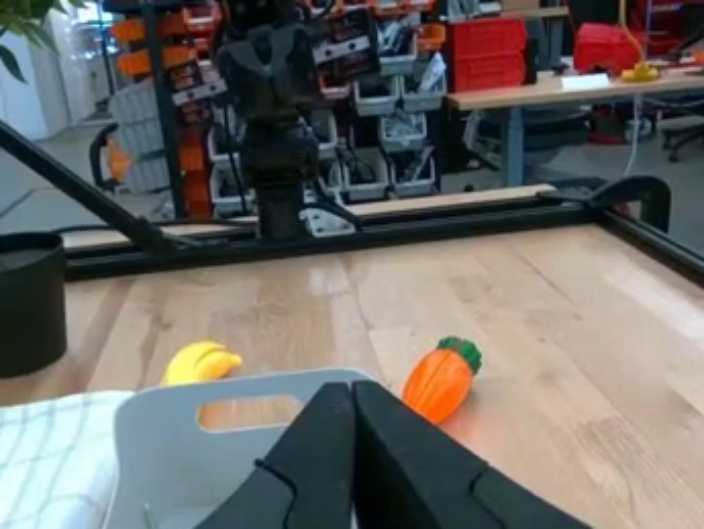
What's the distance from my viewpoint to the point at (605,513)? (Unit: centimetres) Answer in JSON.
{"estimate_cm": 35.1}
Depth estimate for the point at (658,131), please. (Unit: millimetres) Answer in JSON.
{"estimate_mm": 3805}
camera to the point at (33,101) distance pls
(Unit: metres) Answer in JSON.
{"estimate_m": 4.309}
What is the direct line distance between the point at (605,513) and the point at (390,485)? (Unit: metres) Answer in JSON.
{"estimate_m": 0.320}
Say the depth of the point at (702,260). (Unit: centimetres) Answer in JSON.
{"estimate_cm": 61.2}
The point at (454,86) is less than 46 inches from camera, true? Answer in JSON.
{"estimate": false}
